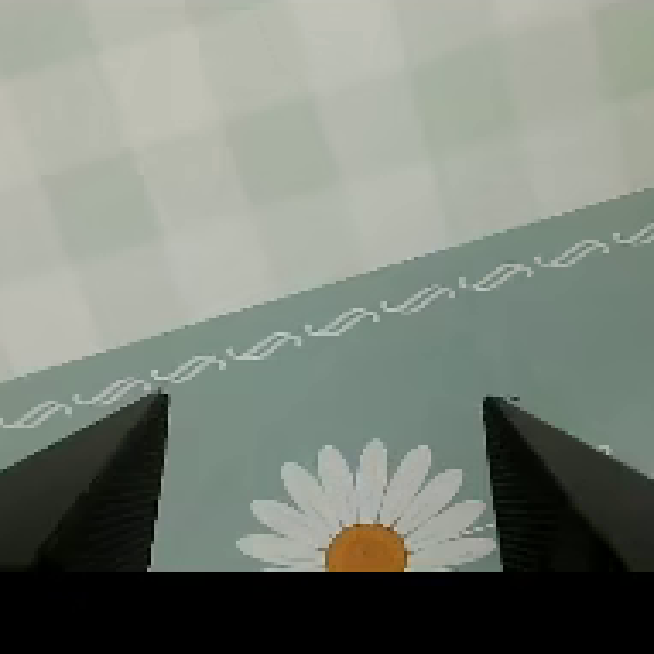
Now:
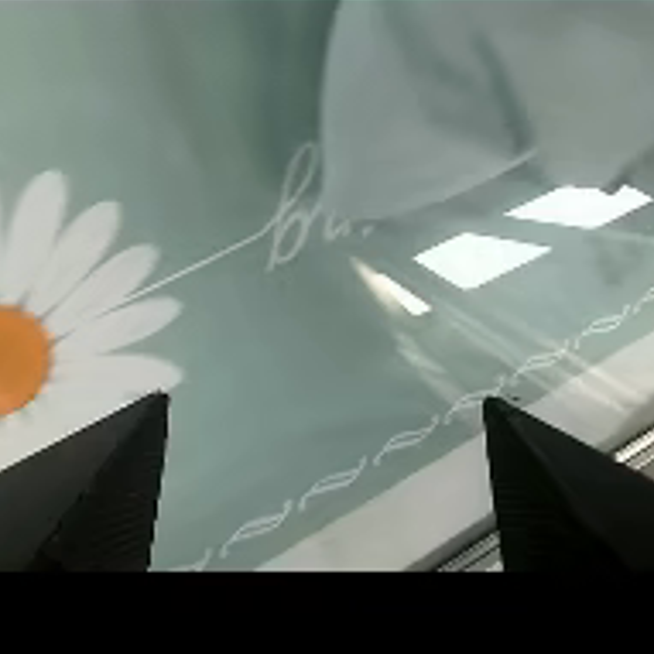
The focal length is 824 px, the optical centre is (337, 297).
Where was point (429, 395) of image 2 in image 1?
out of view
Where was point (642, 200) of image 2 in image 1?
out of view
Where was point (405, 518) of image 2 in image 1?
out of view
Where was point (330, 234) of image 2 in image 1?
hidden
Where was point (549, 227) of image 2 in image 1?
out of view
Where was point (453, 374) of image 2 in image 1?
out of view
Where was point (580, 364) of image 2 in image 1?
out of view
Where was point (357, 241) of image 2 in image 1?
hidden
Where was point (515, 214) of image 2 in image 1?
out of view
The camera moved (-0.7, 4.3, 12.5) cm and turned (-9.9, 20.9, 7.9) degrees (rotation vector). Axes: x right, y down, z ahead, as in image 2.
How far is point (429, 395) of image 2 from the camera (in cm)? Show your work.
In image 1: out of view, so can't triangulate
Estimated depth ≈ 33.8 cm
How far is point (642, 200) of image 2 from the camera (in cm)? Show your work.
In image 1: out of view, so can't triangulate
Estimated depth ≈ 35.4 cm
